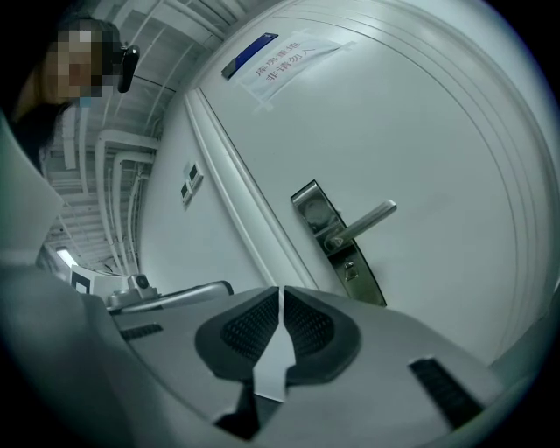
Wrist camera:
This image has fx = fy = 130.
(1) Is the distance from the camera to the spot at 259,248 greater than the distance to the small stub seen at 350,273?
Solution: yes
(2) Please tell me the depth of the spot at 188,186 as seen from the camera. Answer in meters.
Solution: 0.507 m
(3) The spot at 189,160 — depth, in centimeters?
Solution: 50.7 cm
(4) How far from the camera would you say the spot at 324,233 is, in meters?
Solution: 0.267 m
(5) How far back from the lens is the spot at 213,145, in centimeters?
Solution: 39.3 cm
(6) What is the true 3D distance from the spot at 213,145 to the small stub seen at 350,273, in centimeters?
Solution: 55.0 cm
